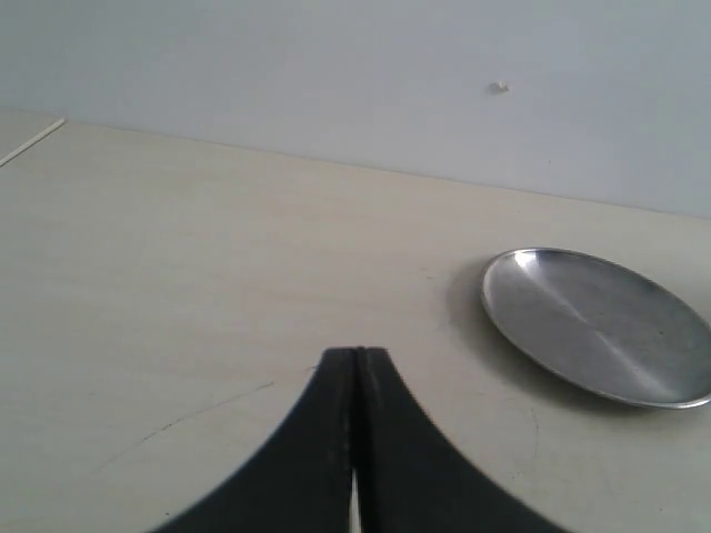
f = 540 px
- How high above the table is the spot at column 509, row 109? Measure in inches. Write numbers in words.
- Four inches.
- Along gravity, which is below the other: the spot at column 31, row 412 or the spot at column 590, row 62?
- The spot at column 31, row 412.
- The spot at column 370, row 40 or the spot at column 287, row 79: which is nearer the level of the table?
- The spot at column 287, row 79.
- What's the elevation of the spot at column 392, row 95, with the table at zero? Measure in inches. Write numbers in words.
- Four inches.
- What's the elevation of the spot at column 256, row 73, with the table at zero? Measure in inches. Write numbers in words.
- Four inches.
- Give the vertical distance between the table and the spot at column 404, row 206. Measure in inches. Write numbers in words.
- Zero inches.
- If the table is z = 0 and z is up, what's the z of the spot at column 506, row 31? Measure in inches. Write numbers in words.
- Seven inches.
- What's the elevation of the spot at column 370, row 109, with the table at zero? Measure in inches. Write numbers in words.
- Three inches.
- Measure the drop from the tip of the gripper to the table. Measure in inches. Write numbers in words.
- Eight inches.
